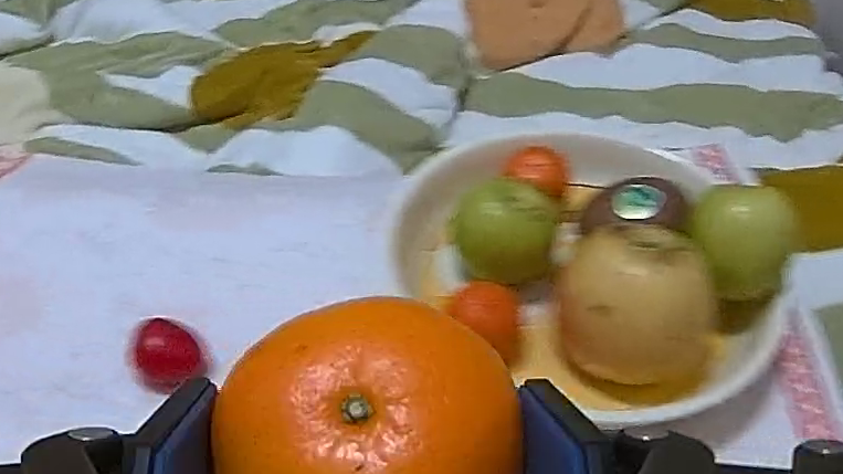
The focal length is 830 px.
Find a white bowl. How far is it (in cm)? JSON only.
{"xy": [433, 190], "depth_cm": 42.8}
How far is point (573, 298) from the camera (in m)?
0.342
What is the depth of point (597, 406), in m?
0.339
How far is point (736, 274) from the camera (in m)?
0.344
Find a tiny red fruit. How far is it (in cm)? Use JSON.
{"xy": [169, 355], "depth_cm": 35.3}
